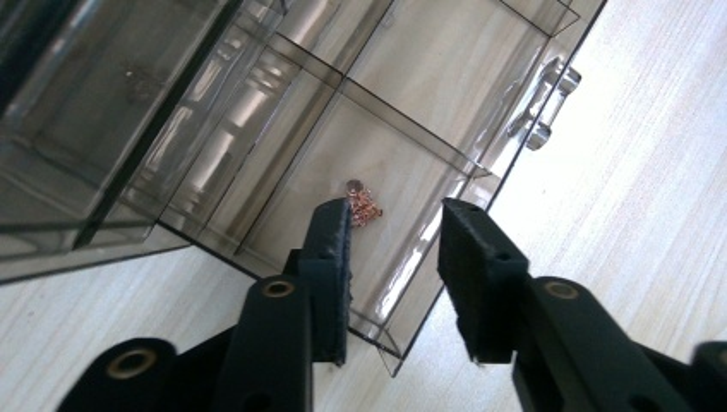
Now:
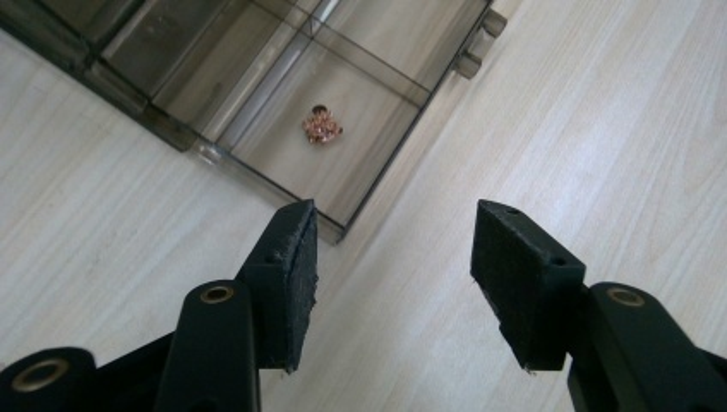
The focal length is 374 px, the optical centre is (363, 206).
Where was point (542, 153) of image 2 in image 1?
[602, 225]
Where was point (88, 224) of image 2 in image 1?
[79, 335]
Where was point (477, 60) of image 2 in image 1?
[545, 130]
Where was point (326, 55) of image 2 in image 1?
[357, 111]
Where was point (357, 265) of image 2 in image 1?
[401, 364]
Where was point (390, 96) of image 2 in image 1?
[435, 163]
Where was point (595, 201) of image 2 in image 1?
[656, 277]
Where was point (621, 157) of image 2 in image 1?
[685, 225]
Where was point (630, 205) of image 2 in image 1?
[691, 279]
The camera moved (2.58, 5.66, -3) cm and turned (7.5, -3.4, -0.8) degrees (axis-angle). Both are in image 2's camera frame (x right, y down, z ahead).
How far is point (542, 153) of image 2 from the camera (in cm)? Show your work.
Match in image 1: (602, 225)
Lens distortion: small
With the camera's turn undone = (602, 225) rotated by (-7.5, 3.4, 0.8) degrees = (638, 280)
Parallax in y = 280 - 153 = 127 px
Pixels from centre = 280 - 206 = 74 px
Depth = (focal length * move down - pixels from centre * move ahead) / parallax = (374 * 5.66 - 74 * (-3)) / 127 = (2116.84 - (-222)) / 127 = 2338.84 / 127 = 18.4 cm
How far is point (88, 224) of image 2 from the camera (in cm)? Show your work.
Match in image 1: (79, 335)
Lens distortion: small
With the camera's turn undone = (79, 335) rotated by (-7.5, 3.4, 0.8) degrees = (96, 382)
Parallax in y = 382 - 224 = 158 px
Pixels from centre = 382 - 206 = 176 px
Depth = (focal length * move down - pixels from centre * move ahead) / parallax = (374 * 5.66 - 176 * (-3)) / 158 = (2116.84 - (-528)) / 158 = 2644.84 / 158 = 16.7 cm
